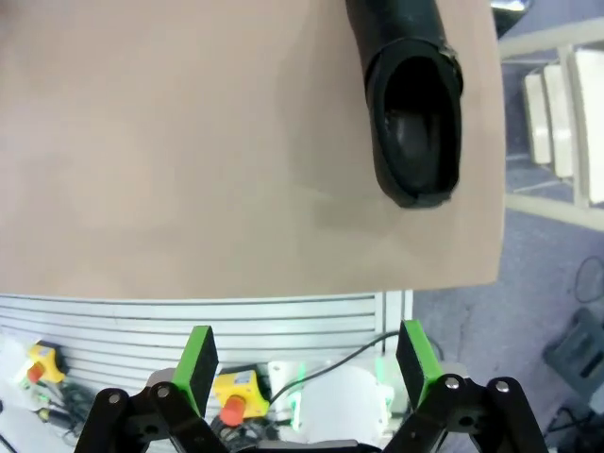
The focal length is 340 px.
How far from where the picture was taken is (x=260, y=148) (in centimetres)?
32.9

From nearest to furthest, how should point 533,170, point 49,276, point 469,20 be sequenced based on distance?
point 469,20 → point 49,276 → point 533,170

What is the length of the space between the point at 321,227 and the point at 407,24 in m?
0.21

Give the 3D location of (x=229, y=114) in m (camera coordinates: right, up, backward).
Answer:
(-0.073, 0.117, -0.321)

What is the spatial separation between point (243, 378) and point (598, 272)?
5.560 feet

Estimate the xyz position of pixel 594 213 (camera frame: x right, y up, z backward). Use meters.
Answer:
(0.599, 0.040, -0.523)

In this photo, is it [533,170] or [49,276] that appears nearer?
[49,276]

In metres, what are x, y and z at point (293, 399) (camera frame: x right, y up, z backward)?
(-0.018, -0.292, -0.553)

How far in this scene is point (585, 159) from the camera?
49.9 cm

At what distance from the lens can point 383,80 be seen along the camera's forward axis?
215mm

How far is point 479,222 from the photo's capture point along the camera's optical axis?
33.5cm

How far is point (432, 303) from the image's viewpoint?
1328 millimetres

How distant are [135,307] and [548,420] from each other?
92.53 inches

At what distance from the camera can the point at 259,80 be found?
30.8 cm

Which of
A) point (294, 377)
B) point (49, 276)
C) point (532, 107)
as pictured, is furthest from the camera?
point (532, 107)

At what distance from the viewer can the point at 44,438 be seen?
2.465ft

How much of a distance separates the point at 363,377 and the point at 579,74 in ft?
2.28

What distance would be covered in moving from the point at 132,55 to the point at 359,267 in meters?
0.34

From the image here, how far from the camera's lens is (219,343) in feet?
1.85

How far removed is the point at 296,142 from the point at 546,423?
2368 millimetres

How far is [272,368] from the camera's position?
0.56 m

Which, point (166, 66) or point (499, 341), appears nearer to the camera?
point (166, 66)

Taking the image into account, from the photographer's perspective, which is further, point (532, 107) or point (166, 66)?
point (532, 107)
